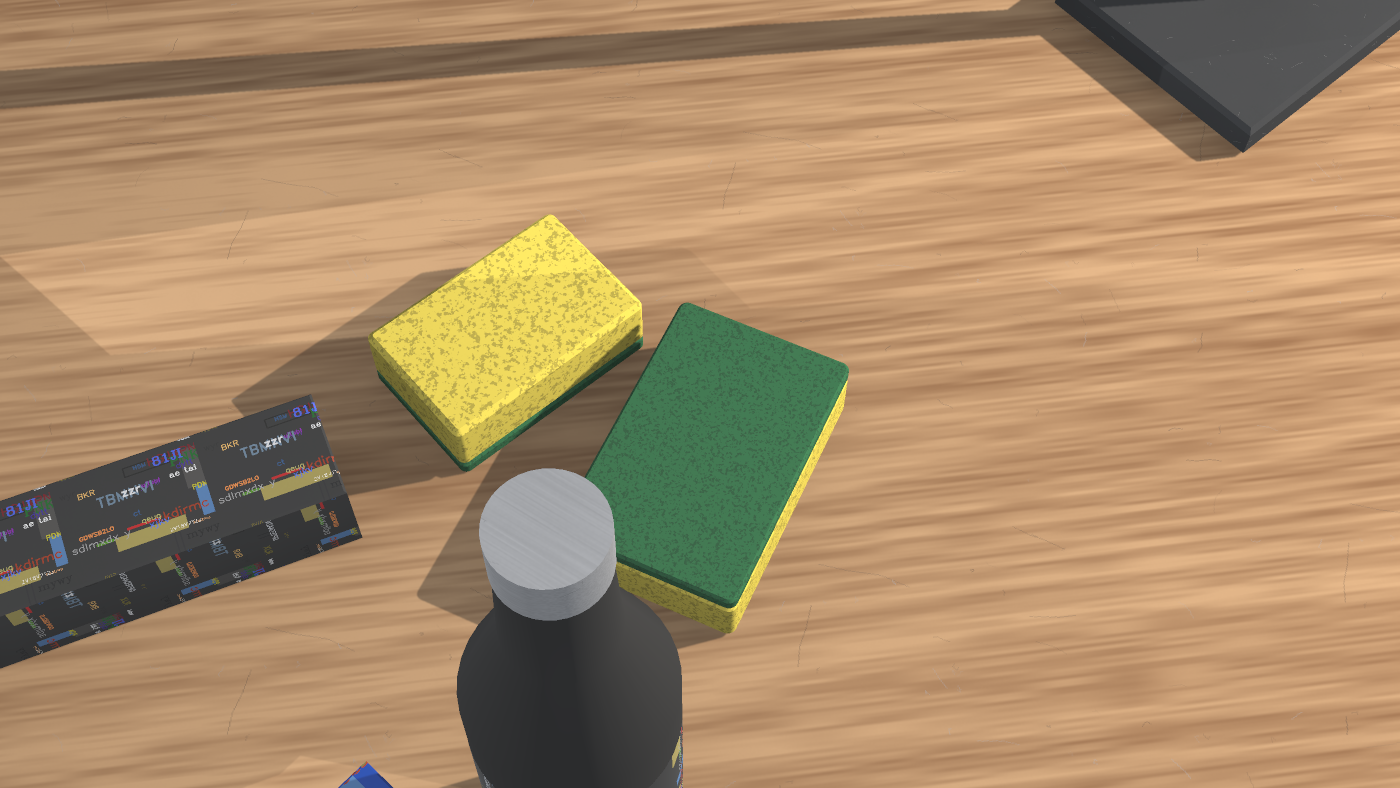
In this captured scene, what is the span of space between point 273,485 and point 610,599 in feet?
0.786

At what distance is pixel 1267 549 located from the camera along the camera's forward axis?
0.664 meters

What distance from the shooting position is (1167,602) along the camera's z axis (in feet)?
2.145

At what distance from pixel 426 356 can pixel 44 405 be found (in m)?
0.149

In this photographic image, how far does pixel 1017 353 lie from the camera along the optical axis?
70.5 cm

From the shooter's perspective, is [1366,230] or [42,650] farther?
[1366,230]

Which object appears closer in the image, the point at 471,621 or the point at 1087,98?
the point at 471,621

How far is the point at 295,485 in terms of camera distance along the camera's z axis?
63.4 centimetres

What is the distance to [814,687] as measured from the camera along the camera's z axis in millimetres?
637

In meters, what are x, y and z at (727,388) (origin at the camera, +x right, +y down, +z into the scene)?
(0.010, -0.002, 0.663)

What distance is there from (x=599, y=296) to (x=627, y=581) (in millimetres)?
109

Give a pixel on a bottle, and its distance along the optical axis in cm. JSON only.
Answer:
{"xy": [566, 651], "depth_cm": 43.4}

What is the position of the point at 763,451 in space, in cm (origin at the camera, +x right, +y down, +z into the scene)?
(2.2, 2.0, 65.0)

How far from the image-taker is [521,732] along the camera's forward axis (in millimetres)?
465

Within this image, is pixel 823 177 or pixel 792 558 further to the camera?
pixel 823 177

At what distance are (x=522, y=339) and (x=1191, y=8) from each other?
321 millimetres

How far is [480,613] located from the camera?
65.0 cm

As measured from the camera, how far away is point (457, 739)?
2.056 feet
